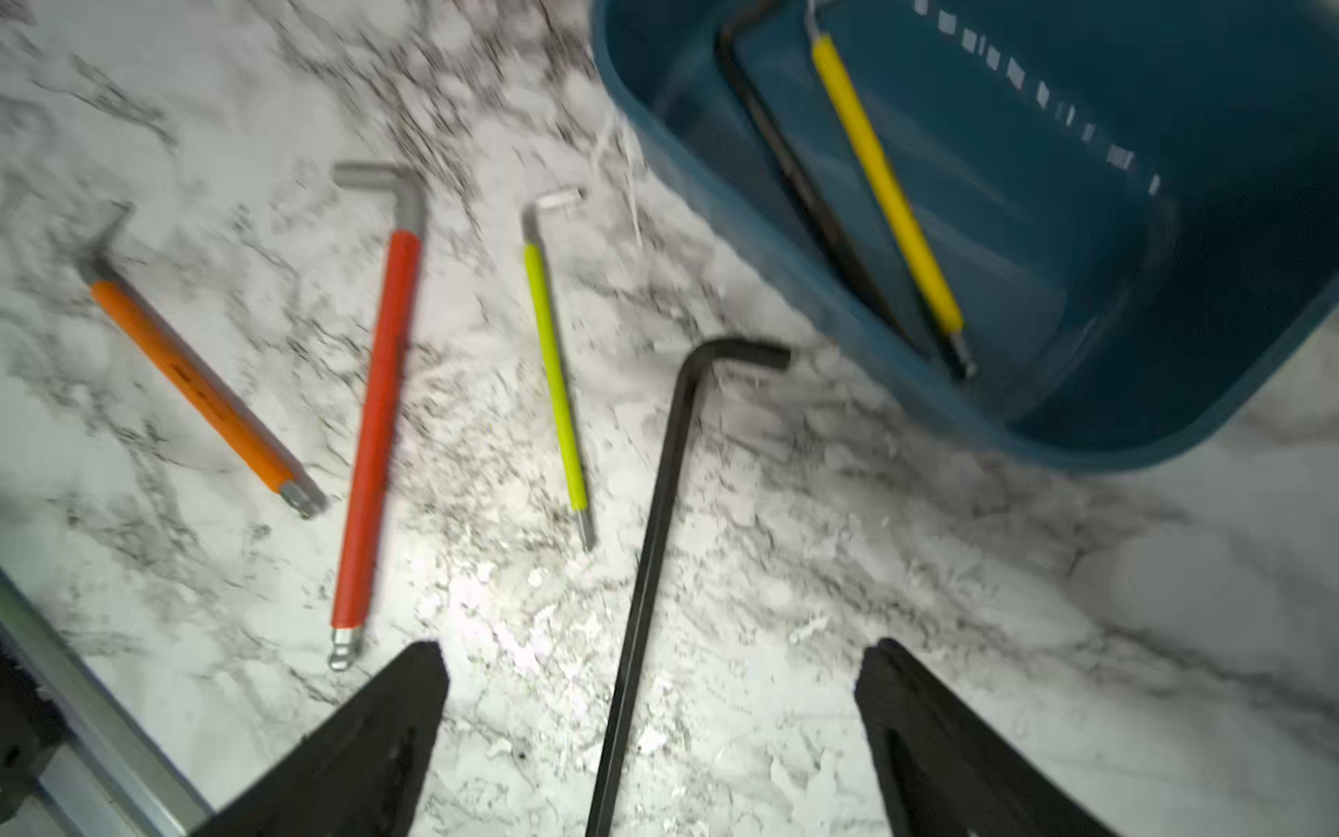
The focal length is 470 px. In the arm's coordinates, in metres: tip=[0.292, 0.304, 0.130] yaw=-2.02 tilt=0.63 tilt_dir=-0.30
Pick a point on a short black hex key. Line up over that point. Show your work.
Short black hex key: at (769, 356)
Spot straight below the gripper: (686, 574)
Gap right in the picture ≈ 0.038 m
Gap up in the picture ≈ 0.092 m
Picture right, in the arm's axes = (cos(yaw), sin(yaw)) = (cos(-2.02), sin(-2.02)) = (-0.434, -0.901)
Picture up, in the arm's axes = (-sin(yaw), cos(yaw)) = (0.901, -0.434)
Move = gap right × picture right + gap up × picture up = 0.038 × (-0.434, -0.901) + 0.092 × (0.901, -0.434) = (0.066, -0.074) m
New position = tip + move = (0.292, 0.304) + (0.066, -0.074) = (0.358, 0.230) m
Length of the move = √(0.066² + (-0.074)²) = 0.099 m
Lined up before moving (within 0.02 m)? 0.099 ≥ 0.02, so no
